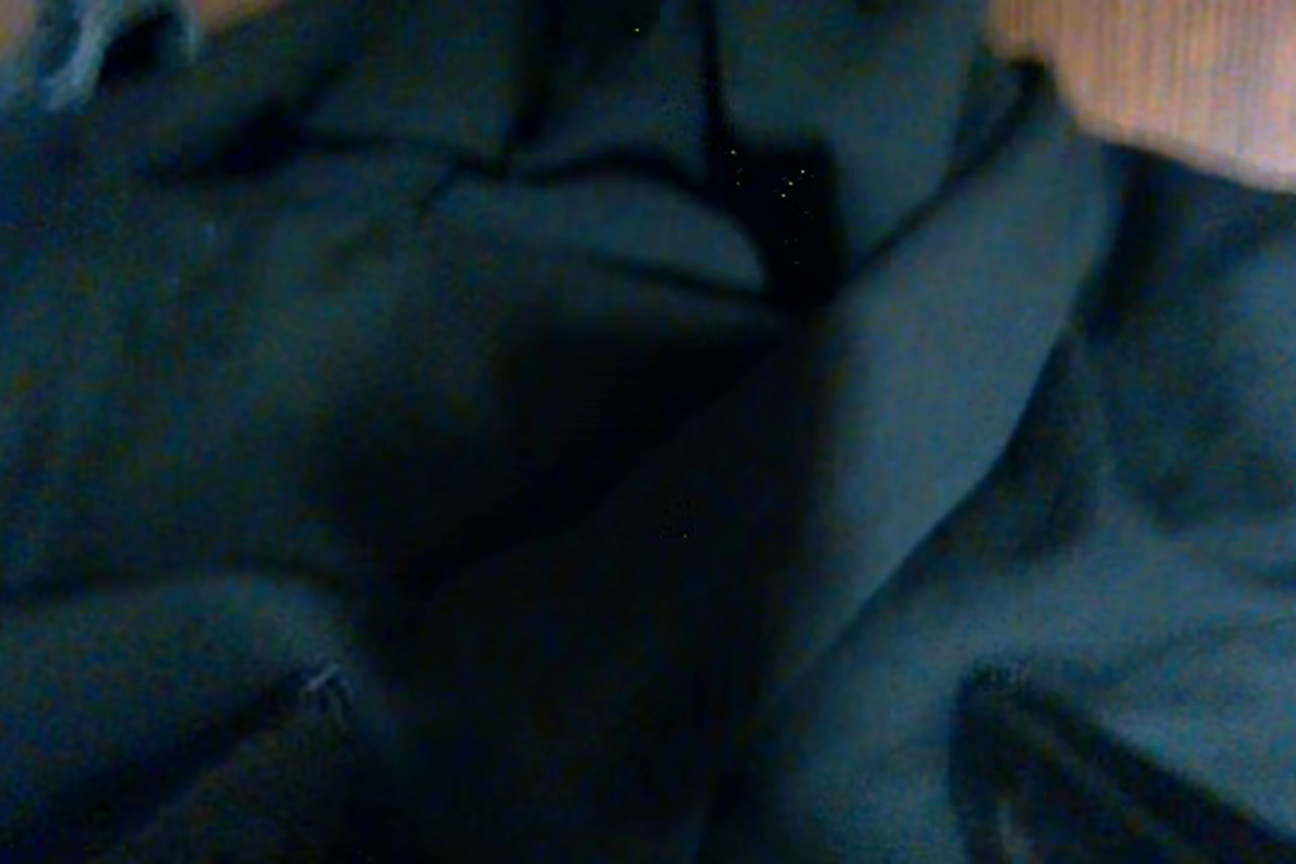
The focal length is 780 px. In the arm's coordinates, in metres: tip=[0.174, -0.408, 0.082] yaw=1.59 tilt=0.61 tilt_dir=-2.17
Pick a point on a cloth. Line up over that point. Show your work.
Cloth: at (608, 368)
Where the gripper would land: (651, 715)
Error right in the image ≈ -0.015 m
Error up in the image ≈ 0.041 m
Image right, in the arm's axes = (cos(yaw), sin(yaw)) = (cos(1.59), sin(1.59)) = (-0.019, 1.000)
Image up, in the arm's axes = (-sin(yaw), cos(yaw)) = (-1.000, -0.019)
Move = error right * image right + error up * image up = -0.015 * (-0.019, 1.000) + 0.041 * (-1.000, -0.019) = (-0.041, -0.016) m
Target = tip + move = (0.174, -0.408) + (-0.041, -0.016) = (0.133, -0.424) m
Length of the move = sqrt((-0.041)^2 + (-0.016)^2) = 0.044 m
Already lined up (within 0.02 m)? 0.044 >= 0.02, so no
